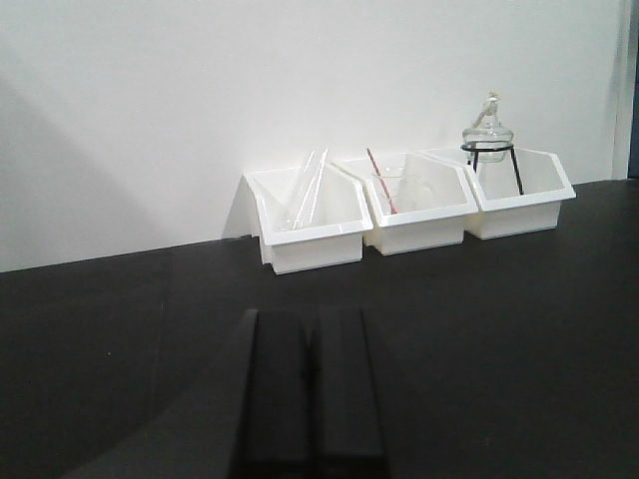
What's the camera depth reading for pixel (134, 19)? 75.4 cm
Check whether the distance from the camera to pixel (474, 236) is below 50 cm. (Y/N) N
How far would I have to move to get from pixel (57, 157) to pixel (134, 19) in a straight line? 24.5 cm
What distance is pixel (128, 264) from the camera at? 78.5 cm
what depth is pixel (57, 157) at 78.0 cm
